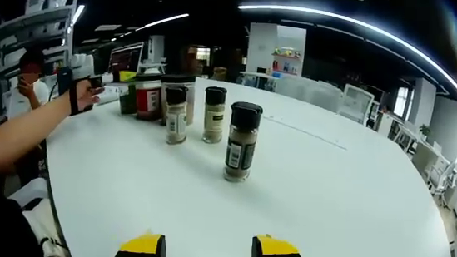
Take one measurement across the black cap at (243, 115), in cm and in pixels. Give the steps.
Physical size ≈ 3.4 cm
Opposite edges: (232, 114), (260, 118)
Size in pixels = √((260 - 232)² + (118 - 114)²) = 28 px
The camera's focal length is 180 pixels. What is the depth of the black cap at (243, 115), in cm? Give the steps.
Depth = focal length × physical size / size in pixels = 180 × 3.4 / 28 = 21.9 cm
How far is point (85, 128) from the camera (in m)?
0.39
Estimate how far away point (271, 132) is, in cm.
43.1
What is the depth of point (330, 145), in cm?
39.7
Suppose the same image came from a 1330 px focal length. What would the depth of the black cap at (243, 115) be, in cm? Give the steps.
Depth = focal length × physical size / size in pixels = 1330 × 3.4 / 28 = 161.5 cm
